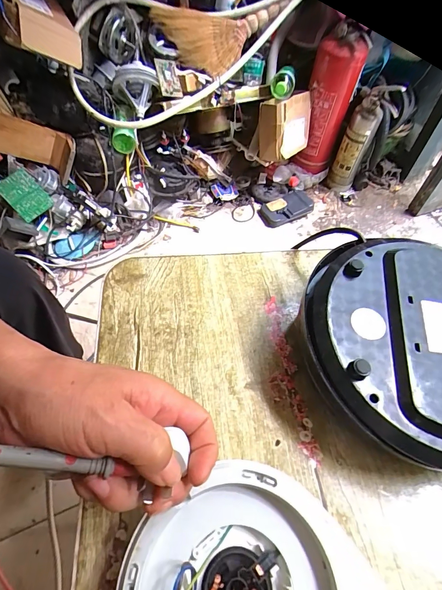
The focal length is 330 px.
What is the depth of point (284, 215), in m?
1.090
